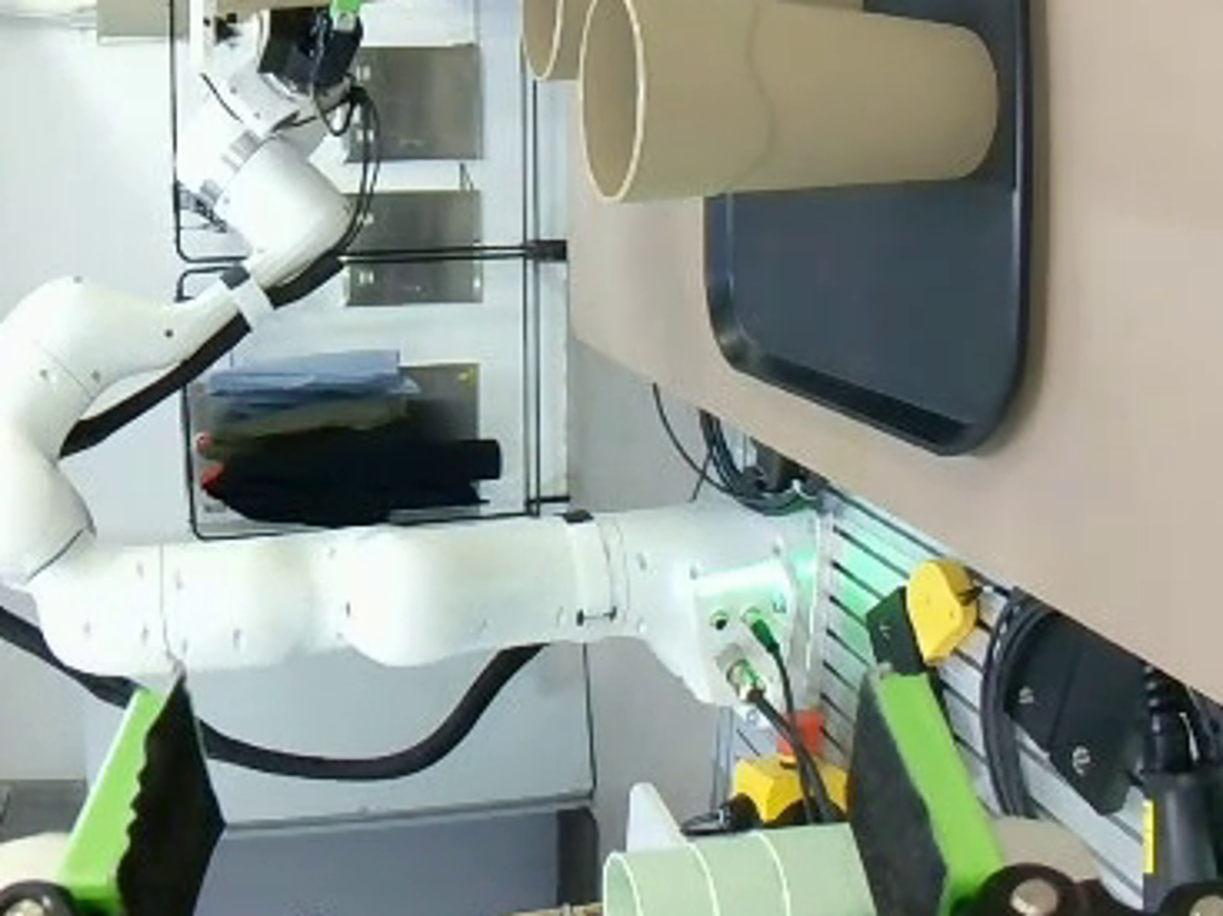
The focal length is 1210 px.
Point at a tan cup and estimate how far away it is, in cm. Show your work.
Pixel: (714, 91)
Edges: (789, 4), (789, 188)
Apparent size = 188 - 4 = 184 px
Actual size ≈ 7.1 cm
Depth = focal length · actual size / apparent size = 1210 · 7.1 / 184 = 46.7 cm
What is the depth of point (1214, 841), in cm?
48.0
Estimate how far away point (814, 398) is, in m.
0.622
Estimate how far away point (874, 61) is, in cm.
44.5
